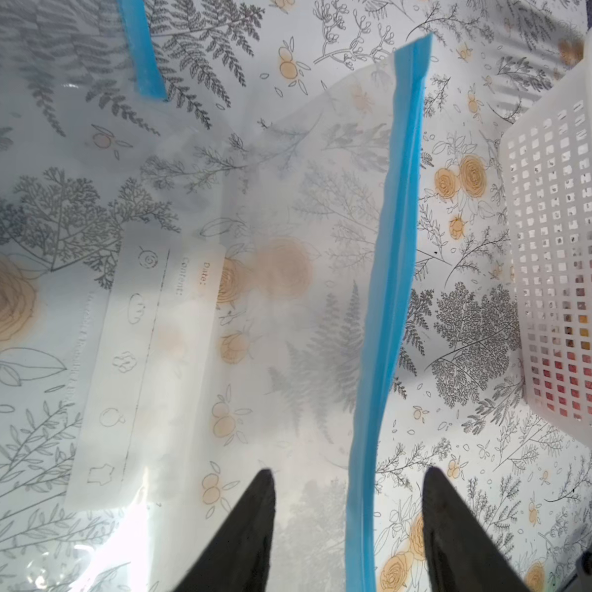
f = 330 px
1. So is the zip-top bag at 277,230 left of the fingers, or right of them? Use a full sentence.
Horizontally, the zip-top bag at 277,230 is offset from the gripper to the left.
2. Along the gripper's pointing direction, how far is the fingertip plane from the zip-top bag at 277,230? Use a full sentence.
The approach-axis offset between the TCP and the zip-top bag at 277,230 is 15.3 centimeters.
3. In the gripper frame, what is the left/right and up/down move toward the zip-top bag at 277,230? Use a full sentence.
The sideways and vertical offset from the gripper's axis to the zip-top bag at 277,230 is 4.5 centimeters left and 2.3 centimeters up.
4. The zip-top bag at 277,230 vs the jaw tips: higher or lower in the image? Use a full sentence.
In the image, the zip-top bag at 277,230 appears higher than the jaw tips.
